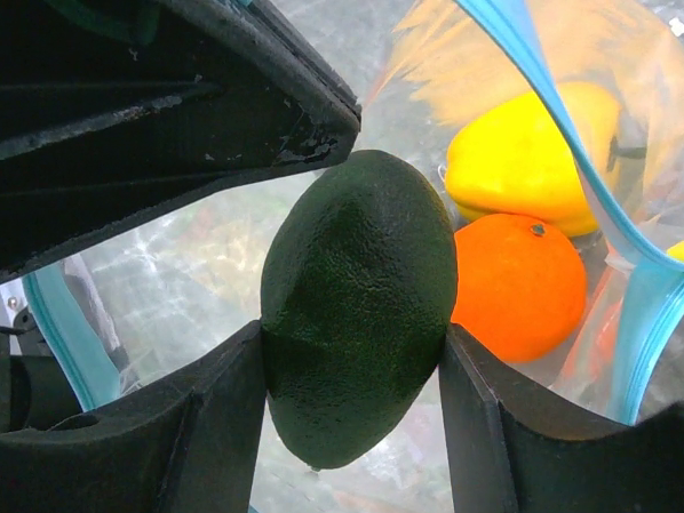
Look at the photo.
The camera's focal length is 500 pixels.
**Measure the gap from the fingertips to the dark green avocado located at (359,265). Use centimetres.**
About 3.5 centimeters straight-line.

